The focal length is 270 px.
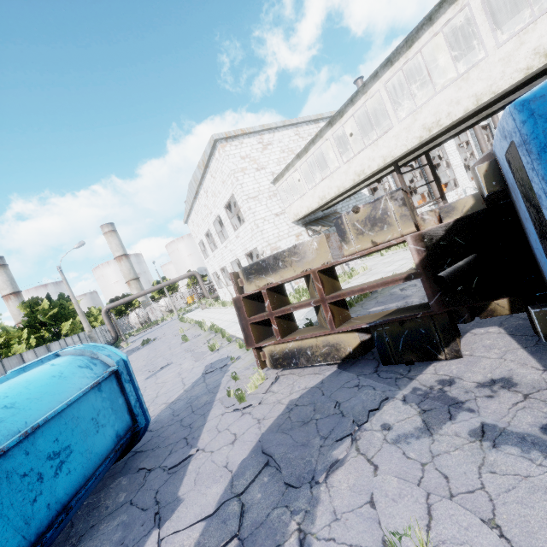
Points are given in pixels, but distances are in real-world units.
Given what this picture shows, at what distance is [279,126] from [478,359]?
18993 mm

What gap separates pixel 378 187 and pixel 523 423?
48.8 meters

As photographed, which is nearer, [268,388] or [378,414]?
[378,414]

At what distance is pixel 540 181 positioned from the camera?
93.5 inches

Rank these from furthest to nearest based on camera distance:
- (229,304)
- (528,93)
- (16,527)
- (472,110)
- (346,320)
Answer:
(229,304), (472,110), (346,320), (16,527), (528,93)

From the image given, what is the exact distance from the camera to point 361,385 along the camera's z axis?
5121mm

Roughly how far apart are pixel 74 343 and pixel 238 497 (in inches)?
1537

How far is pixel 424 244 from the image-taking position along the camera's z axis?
4660 millimetres

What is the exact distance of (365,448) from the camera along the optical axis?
12.1 feet

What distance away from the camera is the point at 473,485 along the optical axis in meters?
2.70

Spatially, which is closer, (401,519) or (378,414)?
(401,519)

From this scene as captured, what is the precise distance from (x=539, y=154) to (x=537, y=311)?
2398mm

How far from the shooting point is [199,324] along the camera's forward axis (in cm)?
2141

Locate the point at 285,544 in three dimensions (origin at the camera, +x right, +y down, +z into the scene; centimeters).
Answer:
(12, 289, 291)

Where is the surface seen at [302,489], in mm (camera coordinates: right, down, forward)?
(364, 2746, 3480)

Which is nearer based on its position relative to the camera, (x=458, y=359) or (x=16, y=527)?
(x=16, y=527)

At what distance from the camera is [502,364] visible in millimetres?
4117

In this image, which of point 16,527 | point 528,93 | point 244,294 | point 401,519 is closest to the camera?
point 528,93

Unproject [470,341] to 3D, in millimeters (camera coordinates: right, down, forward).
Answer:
(3604, 1243, 5004)

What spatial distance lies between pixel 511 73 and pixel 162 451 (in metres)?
12.5

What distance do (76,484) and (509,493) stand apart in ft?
18.7

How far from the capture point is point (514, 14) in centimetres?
903

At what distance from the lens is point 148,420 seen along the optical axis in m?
6.33
